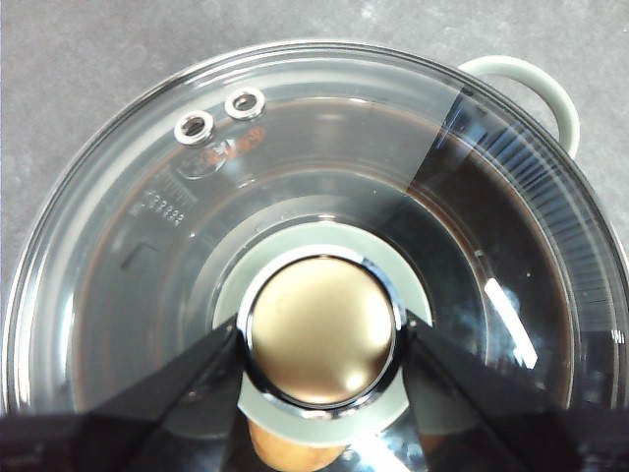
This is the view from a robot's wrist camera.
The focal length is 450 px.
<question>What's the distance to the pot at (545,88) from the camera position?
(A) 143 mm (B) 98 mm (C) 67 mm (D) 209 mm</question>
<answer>(D)</answer>
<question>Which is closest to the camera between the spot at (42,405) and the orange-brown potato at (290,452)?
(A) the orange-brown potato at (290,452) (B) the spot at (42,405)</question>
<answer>(A)</answer>
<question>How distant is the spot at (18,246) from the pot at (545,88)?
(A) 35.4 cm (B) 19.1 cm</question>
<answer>(A)</answer>
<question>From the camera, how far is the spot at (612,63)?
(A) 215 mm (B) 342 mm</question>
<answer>(B)</answer>
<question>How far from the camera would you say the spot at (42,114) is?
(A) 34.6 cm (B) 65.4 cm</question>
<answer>(A)</answer>
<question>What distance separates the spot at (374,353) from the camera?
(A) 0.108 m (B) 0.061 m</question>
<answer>(A)</answer>
